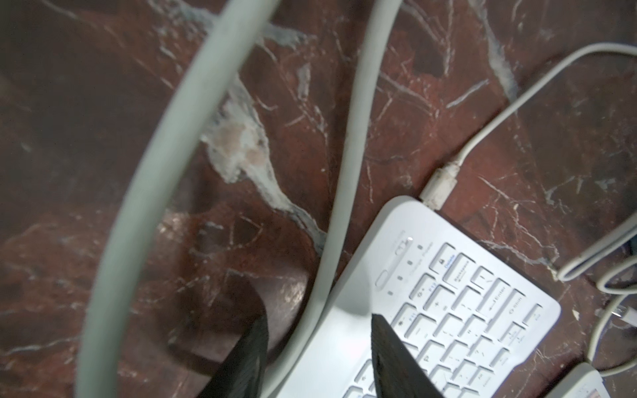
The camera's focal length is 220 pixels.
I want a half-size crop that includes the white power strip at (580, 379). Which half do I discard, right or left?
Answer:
left
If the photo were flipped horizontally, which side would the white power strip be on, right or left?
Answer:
left
